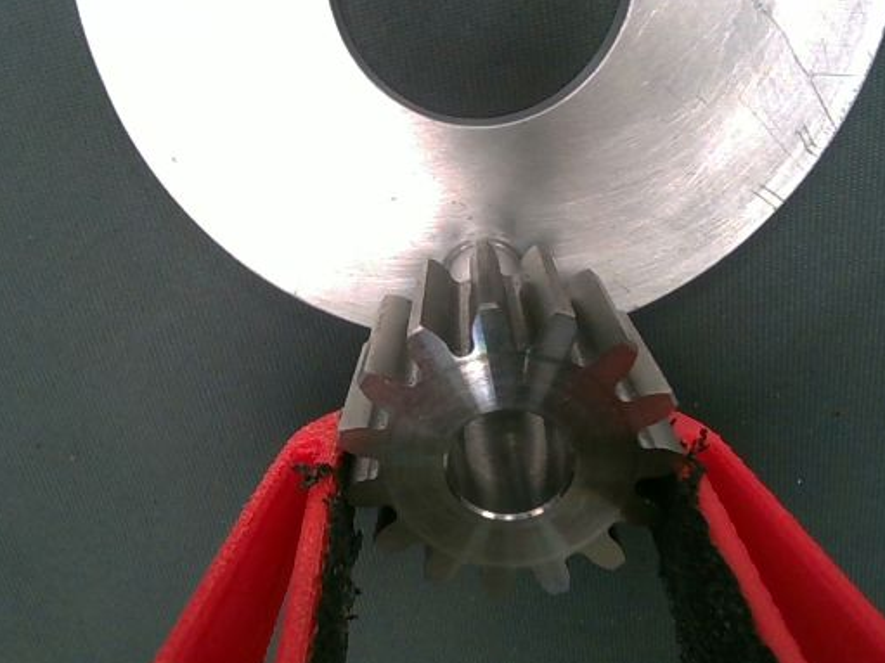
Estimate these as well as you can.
**Question:** Width of the smaller gear at pixel (508, 407) please. Tell me briefly.
**Answer:** 3.7 centimetres or so.

**Question:** Compute the depth of the round metal plate in camera coordinates. Tell me briefly.
**Answer:** Maybe 12.0 centimetres.

